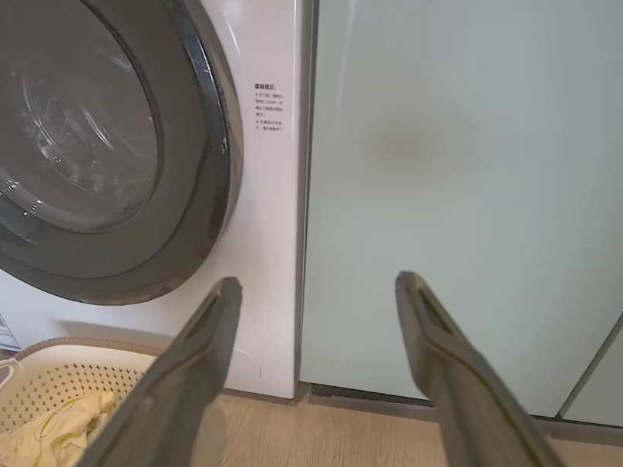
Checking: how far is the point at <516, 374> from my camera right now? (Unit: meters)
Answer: Looks like 0.617 m.
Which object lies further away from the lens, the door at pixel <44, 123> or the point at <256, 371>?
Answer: It's the point at <256, 371>.
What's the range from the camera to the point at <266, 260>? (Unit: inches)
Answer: The point at <266, 260> sits about 19.3 in away.
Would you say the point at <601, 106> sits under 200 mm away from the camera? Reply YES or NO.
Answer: NO
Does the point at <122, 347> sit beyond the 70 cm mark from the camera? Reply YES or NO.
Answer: NO
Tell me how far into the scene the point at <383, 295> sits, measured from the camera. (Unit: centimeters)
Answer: 52.3 cm.
